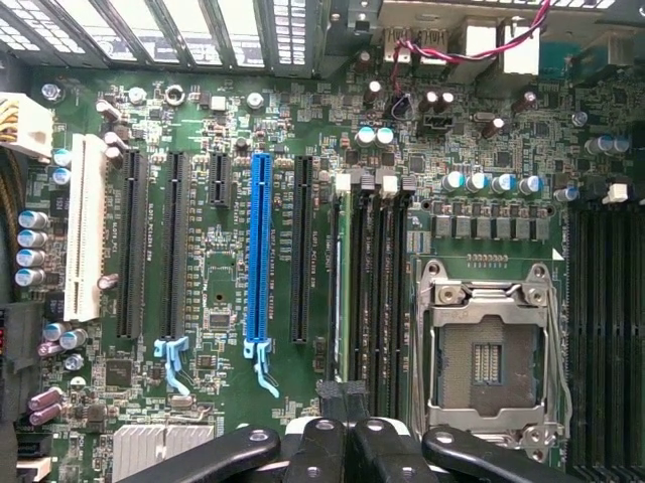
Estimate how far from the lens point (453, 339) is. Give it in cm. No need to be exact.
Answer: 20
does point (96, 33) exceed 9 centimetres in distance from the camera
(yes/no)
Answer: yes
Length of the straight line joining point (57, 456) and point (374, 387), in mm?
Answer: 156
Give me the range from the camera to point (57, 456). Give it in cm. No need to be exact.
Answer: 19
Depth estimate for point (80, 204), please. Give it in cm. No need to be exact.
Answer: 18
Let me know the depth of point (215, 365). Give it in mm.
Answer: 194
